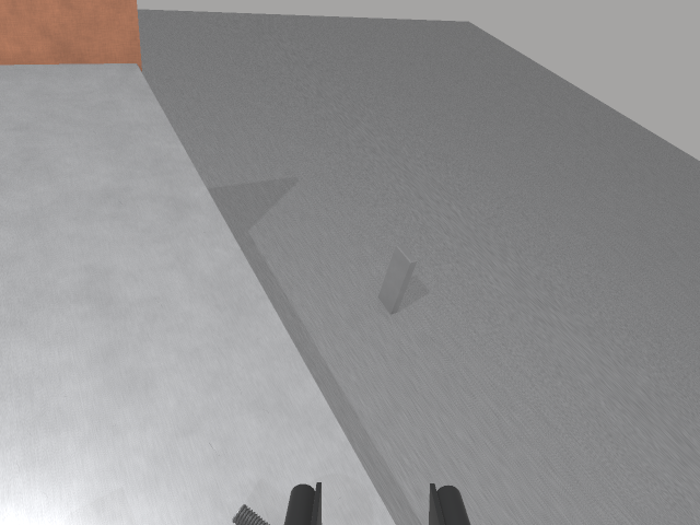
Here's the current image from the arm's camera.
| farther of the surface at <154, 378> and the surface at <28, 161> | surface at <28, 161> |
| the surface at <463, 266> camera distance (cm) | 240 |
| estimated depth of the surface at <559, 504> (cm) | 160 |
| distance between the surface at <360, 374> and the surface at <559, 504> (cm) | 77 |
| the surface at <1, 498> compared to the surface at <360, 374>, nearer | surface at <1, 498> |
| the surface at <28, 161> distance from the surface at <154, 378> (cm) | 51 |
